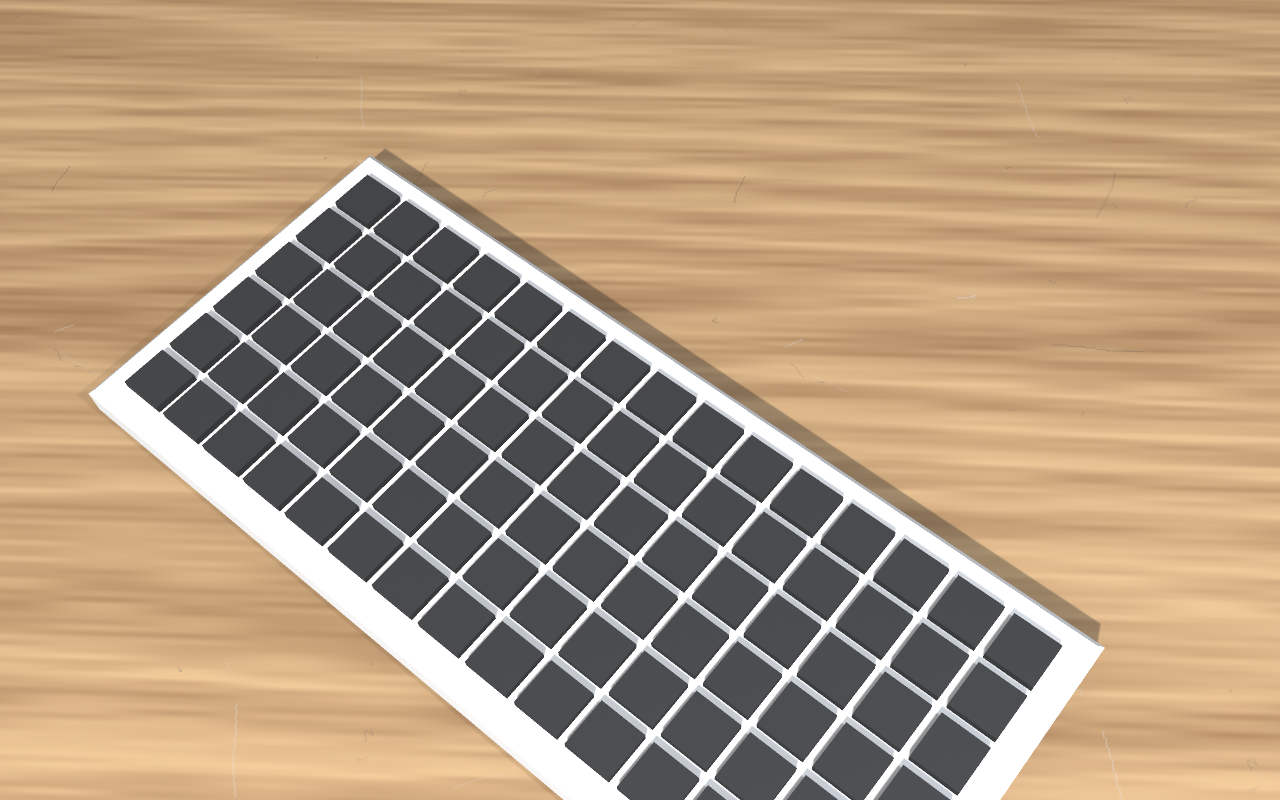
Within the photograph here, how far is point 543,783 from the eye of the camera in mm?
397

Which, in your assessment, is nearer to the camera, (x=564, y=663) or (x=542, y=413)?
(x=564, y=663)

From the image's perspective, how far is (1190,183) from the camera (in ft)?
1.652

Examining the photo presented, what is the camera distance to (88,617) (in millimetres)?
428

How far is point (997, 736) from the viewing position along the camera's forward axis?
0.383 meters

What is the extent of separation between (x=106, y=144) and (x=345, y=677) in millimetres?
241

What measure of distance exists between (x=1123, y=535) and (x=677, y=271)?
172 mm

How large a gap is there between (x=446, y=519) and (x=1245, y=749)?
9.51 inches

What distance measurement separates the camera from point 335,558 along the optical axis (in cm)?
42.0

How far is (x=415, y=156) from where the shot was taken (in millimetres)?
520

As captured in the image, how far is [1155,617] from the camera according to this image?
1.371 feet

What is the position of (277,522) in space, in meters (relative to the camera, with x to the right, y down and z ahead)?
(-0.111, 0.038, 0.427)

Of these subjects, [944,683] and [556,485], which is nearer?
[944,683]

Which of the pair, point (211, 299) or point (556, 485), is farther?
point (211, 299)

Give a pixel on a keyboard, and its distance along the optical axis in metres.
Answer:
[584,526], 0.423 metres

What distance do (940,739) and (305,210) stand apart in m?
0.280

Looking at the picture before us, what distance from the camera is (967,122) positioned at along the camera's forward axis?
0.522 metres

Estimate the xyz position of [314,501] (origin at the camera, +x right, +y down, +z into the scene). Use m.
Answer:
(-0.100, 0.031, 0.427)
